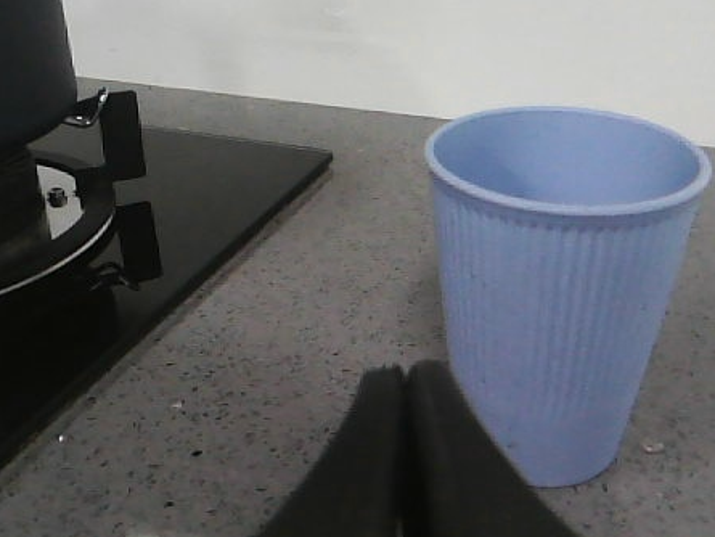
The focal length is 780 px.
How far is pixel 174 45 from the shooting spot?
61.8 centimetres

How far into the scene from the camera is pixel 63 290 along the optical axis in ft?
1.190

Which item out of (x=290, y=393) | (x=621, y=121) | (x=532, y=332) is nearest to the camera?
(x=532, y=332)

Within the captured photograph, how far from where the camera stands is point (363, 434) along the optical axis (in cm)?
8.9

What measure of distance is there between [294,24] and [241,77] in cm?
6.5

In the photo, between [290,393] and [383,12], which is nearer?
[290,393]

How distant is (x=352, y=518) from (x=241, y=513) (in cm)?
19.7

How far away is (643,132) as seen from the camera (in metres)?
0.252

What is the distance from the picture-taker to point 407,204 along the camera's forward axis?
0.450 meters

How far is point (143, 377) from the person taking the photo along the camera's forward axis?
318mm

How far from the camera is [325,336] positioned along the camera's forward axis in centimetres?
33.8

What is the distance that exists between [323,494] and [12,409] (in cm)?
24.9

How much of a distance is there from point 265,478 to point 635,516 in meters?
0.119

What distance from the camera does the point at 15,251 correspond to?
37.8cm

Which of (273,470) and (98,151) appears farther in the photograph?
(98,151)

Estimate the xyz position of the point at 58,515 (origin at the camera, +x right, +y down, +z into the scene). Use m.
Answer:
(-0.092, 0.076, 0.259)

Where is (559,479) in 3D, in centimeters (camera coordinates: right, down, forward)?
(6.5, 6.8, 25.6)

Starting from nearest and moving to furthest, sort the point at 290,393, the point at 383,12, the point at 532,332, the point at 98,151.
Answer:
the point at 532,332, the point at 290,393, the point at 98,151, the point at 383,12

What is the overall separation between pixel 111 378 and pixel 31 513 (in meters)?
0.067

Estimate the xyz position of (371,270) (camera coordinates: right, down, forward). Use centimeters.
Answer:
(0.7, 0.1, 38.5)

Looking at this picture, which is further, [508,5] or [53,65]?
[508,5]

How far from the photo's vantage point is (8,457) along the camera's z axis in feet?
0.915

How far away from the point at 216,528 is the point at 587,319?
0.426 feet
